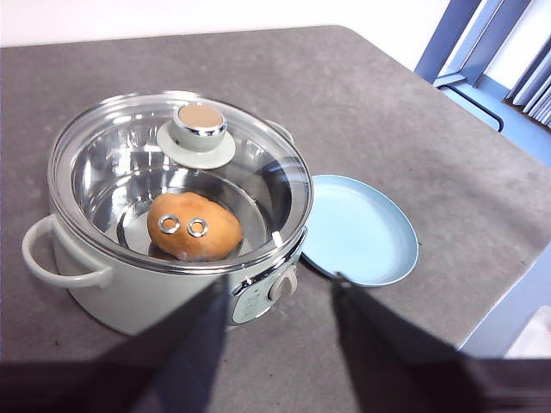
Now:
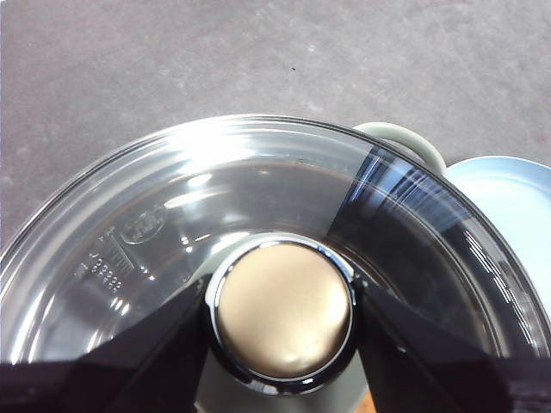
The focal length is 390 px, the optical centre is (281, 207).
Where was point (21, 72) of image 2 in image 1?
[66, 79]
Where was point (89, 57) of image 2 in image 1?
[111, 82]
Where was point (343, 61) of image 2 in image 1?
[271, 120]
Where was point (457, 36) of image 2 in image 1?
[345, 123]
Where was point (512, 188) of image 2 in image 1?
[353, 198]
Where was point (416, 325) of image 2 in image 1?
on the gripper
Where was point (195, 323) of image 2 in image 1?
on the gripper
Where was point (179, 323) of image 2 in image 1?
on the gripper
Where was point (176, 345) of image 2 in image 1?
on the gripper
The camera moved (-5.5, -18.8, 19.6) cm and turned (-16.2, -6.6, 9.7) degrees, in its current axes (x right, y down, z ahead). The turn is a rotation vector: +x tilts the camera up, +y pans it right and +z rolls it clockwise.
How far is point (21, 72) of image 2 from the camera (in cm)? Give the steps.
Same point in image 1: (66, 79)
Lens distortion: small
With the camera's turn undone = (66, 79) rotated by (16.2, 6.6, -9.7) degrees = (70, -6)
Shift in y = -6 - 72 = -78 px
Pixels from centre = -6 - 207 = -213 px
Depth = (focal length * move down - pixels from centre * move ahead) / shift = (390 * (-18.8) - (-213) * 19.6) / (-78) = (-7332 - (-4174.8)) / (-78) = -3157.2 / (-78) = 40.5 cm
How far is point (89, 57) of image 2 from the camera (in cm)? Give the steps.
Same point in image 1: (111, 82)
Lens distortion: small
With the camera's turn undone = (111, 82) rotated by (16.2, 6.6, -9.7) degrees = (115, -14)
Shift in y = -14 - 57 = -71 px
Pixels from centre = -14 - 207 = -221 px
Depth = (focal length * move down - pixels from centre * move ahead) / shift = (390 * (-18.8) - (-221) * 19.6) / (-71) = (-7332 - (-4331.6)) / (-71) = -3000.4 / (-71) = 42.3 cm
